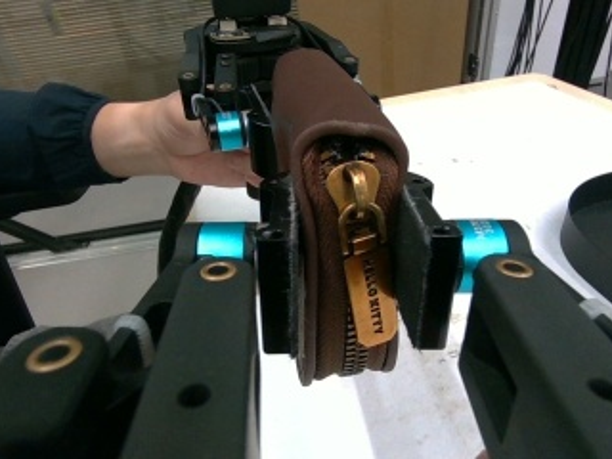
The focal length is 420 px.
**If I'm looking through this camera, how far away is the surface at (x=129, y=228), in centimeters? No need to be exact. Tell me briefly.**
The camera sees the surface at (x=129, y=228) at a depth of 158 cm.

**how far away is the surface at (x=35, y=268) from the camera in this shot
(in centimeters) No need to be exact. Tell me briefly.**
From the viewpoint of this photo, the surface at (x=35, y=268) is 153 cm away.

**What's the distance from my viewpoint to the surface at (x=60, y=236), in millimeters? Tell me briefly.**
Measured from the camera, the surface at (x=60, y=236) is 1577 mm away.

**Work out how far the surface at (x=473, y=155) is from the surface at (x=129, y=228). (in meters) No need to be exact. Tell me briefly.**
Measured in 3D, the distance from the surface at (x=473, y=155) to the surface at (x=129, y=228) is 1.42 m.

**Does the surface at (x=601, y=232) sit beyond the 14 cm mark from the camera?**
Yes.

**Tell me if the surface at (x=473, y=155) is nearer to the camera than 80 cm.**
Yes.

